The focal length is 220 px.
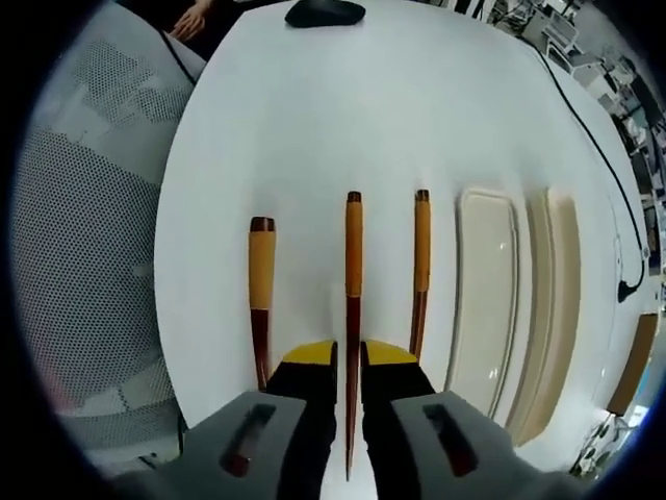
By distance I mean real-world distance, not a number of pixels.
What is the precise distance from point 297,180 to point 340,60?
0.136 meters

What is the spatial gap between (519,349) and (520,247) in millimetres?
82

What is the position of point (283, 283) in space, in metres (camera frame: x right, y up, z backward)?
(-0.036, -0.024, -0.127)

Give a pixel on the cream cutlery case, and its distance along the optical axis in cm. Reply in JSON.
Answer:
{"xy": [484, 302], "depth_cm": 12.4}

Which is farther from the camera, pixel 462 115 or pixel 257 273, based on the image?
pixel 462 115

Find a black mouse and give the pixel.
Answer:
(324,13)

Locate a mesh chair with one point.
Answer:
(84, 259)

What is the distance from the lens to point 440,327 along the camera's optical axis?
0.404 ft

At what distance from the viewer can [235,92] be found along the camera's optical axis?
0.496 feet

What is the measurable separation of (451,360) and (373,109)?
18.9 cm

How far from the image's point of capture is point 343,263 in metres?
0.129

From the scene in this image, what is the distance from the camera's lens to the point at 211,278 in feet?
0.417

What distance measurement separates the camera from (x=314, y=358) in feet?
0.283

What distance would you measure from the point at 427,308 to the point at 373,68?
0.204 metres

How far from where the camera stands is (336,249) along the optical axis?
0.130 metres

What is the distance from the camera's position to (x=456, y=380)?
11.7 cm

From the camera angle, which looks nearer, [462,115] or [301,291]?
[301,291]

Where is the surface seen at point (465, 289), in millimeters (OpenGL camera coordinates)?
(79, -30, -126)

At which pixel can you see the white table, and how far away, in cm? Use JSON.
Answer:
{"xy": [261, 115], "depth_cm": 14.6}

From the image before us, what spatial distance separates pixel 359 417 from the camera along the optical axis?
0.373ft
